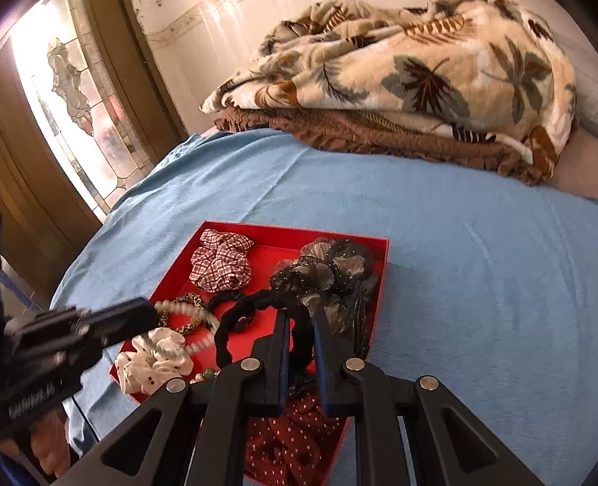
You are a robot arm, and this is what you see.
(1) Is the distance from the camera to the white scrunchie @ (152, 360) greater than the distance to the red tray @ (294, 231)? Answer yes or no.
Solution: No.
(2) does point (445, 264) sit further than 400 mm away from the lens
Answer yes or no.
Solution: No.
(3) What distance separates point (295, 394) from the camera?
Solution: Approximately 148 mm.
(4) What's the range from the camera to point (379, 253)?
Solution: Approximately 231 mm.
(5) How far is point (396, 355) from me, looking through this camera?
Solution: Approximately 181 mm.
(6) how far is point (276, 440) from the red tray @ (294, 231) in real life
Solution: Approximately 203 mm.
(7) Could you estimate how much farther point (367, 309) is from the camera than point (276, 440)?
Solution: Approximately 63 mm.
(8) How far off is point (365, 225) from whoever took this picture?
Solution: Approximately 294 mm.
